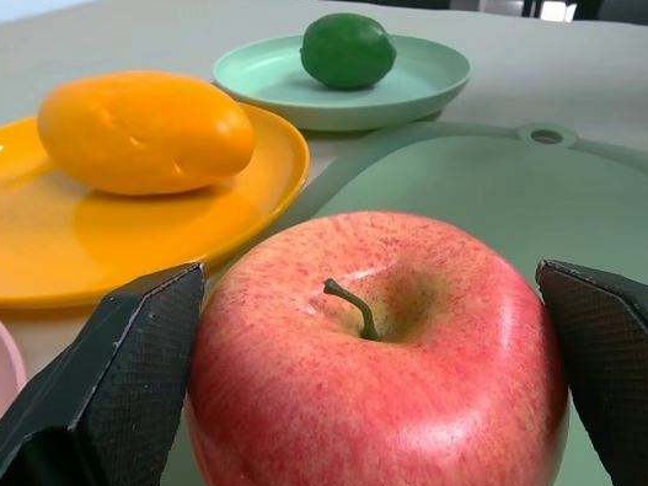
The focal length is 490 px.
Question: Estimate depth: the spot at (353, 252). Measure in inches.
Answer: 4.1 in

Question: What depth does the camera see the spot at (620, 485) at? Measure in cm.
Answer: 7.1 cm

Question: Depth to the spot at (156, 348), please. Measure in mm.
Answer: 76 mm

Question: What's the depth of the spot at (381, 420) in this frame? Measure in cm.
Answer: 6.8 cm

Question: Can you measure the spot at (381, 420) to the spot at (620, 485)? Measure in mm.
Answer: 38 mm

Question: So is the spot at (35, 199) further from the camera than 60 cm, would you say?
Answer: nope

